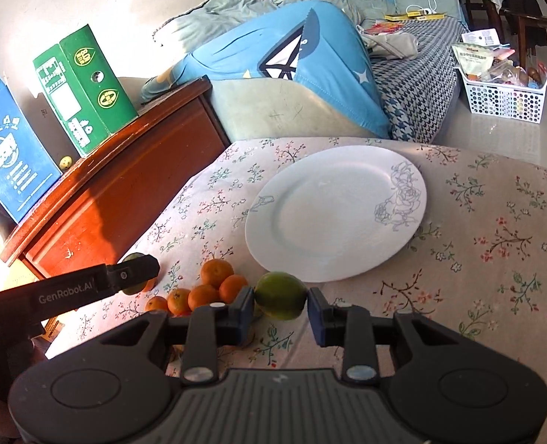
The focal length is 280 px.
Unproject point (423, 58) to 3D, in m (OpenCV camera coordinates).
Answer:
(0.403, -0.449, 0.574)

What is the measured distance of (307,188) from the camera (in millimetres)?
341

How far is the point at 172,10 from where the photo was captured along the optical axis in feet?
2.314

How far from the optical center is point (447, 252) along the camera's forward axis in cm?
20.6

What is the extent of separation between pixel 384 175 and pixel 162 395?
0.303 meters

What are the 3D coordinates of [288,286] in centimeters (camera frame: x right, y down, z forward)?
(0.8, 3.3, 14.0)

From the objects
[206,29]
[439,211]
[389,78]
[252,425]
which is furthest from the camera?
[206,29]

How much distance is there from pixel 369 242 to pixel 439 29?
121.2 centimetres

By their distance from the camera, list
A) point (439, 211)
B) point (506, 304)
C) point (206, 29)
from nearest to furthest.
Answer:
point (506, 304), point (439, 211), point (206, 29)

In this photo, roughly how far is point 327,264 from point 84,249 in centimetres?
39.0

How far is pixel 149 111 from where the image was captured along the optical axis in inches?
16.04

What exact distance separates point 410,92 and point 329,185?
34.1 centimetres

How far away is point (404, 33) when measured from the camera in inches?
20.00

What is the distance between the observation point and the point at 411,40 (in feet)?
1.690

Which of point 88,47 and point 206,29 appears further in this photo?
point 206,29

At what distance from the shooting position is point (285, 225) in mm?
310

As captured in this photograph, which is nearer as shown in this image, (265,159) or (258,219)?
(258,219)

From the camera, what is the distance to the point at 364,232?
0.256 m

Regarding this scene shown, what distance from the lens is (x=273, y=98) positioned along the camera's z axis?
0.421 metres

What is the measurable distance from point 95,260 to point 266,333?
1.133 ft

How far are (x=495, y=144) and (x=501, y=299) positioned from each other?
3.037 ft

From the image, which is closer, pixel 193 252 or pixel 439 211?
pixel 439 211

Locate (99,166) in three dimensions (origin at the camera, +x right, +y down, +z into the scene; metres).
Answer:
(-0.274, -0.088, 0.367)
